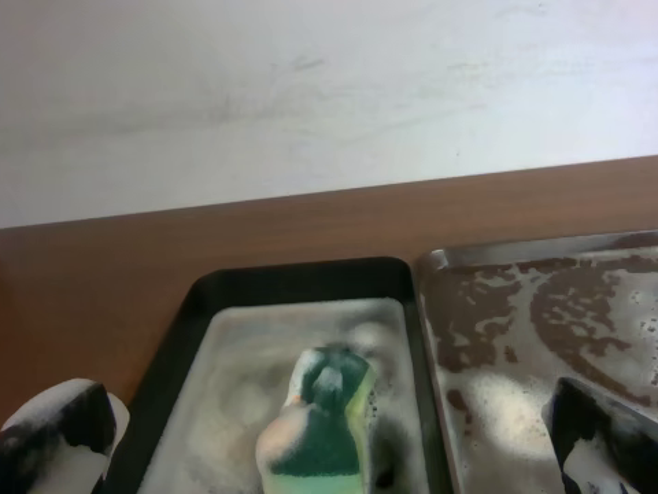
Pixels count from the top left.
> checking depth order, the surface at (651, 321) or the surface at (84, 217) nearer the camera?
The surface at (651, 321), by the look of it.
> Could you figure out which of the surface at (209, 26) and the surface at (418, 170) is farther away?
That would be the surface at (418, 170).
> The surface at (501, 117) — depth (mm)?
The camera is 574mm from the surface at (501, 117).
